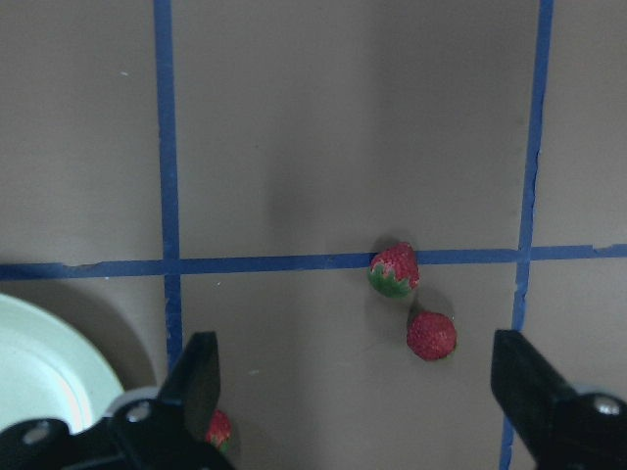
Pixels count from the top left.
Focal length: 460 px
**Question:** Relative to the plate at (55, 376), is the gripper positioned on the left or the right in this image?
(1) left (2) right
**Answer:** (2)

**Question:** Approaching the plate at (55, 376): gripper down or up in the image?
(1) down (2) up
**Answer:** (1)

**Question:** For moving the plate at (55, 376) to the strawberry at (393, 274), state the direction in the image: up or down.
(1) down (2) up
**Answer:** (2)

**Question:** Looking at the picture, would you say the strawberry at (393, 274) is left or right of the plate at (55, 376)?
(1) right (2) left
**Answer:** (1)

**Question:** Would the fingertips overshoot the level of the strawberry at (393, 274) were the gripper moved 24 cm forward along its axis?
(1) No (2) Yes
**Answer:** (2)

